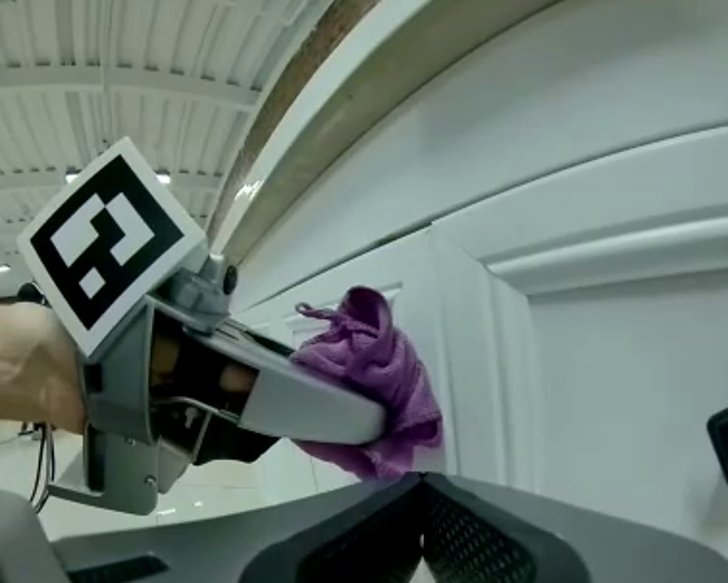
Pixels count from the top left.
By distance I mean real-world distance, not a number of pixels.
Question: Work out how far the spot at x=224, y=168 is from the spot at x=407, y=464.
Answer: Somewhere around 432.1 centimetres.

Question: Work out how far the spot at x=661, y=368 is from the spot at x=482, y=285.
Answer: Somewhere around 8.6 centimetres.

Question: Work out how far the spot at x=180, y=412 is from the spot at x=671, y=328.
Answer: Somewhere around 21.7 centimetres.

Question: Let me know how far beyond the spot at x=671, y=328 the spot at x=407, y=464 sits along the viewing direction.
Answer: About 6.8 centimetres further away.

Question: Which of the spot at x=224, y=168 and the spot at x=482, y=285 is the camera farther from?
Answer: The spot at x=224, y=168 is further.

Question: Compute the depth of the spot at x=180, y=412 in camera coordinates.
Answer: Close to 13.0 centimetres.

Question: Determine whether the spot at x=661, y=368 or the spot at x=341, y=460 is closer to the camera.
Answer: The spot at x=661, y=368, by the look of it.

